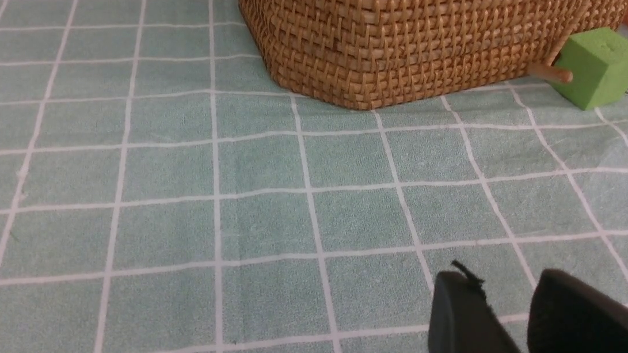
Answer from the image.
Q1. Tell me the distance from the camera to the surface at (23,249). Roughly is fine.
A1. approx. 23 centimeters

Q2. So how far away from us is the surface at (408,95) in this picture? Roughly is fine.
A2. approx. 32 centimeters

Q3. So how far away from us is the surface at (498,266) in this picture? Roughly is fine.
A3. approx. 25 centimeters

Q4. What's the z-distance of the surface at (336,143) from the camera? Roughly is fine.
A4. approx. 29 centimeters

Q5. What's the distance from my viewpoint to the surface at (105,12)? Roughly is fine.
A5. approx. 36 centimeters

